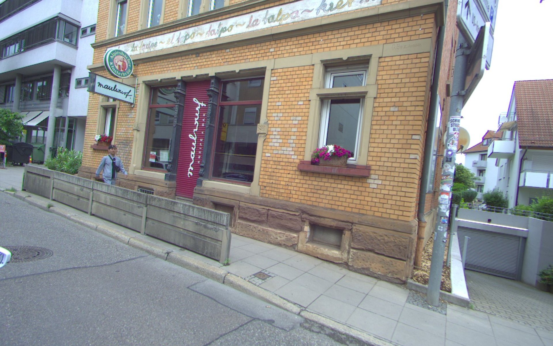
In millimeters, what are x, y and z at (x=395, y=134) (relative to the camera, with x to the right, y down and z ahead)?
(2040, -771, 4928)

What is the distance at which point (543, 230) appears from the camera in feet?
41.4

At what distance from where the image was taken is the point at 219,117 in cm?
741

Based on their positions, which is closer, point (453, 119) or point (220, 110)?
point (453, 119)

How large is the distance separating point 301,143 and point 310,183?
0.83 metres

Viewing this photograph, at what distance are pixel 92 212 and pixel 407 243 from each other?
6.82 metres

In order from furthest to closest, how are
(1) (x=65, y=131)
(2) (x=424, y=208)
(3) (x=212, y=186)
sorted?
(1) (x=65, y=131)
(3) (x=212, y=186)
(2) (x=424, y=208)

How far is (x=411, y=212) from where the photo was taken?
15.5 ft

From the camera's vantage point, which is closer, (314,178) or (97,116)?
(314,178)

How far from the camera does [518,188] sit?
21.7 meters

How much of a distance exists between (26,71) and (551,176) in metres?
40.3

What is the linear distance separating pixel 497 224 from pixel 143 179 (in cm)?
1798

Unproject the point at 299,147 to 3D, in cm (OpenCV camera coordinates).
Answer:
(45, -65, 585)

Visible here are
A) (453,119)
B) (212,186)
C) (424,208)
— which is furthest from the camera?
(212,186)

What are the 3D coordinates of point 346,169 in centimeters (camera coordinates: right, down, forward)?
(125, -19, 521)

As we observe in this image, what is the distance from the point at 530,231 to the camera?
14723 mm

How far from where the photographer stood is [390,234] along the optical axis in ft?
15.6

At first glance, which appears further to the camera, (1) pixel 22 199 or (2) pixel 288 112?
(1) pixel 22 199

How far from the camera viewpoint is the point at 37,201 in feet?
25.3

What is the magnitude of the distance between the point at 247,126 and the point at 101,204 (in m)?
7.24

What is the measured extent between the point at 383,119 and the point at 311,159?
1.49 m

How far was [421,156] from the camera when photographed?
5.01m

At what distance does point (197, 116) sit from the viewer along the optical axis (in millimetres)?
7787
